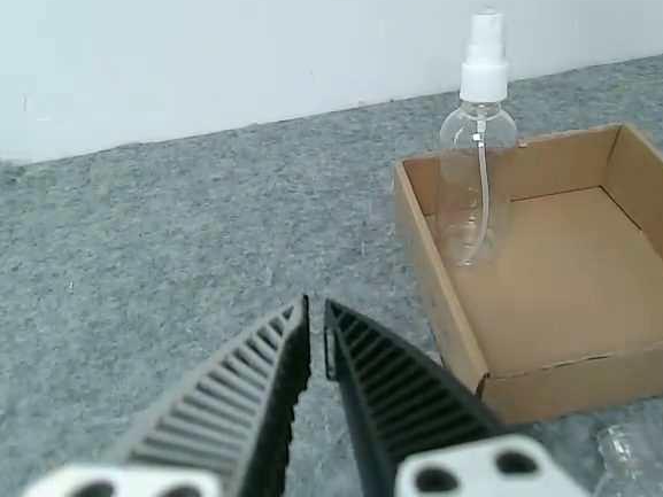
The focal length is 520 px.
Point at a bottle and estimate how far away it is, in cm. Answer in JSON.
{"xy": [478, 136], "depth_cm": 32.3}
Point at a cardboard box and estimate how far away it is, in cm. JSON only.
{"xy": [603, 301], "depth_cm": 35.9}
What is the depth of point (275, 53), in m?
0.553
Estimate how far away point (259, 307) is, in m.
0.379
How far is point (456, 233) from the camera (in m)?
0.380
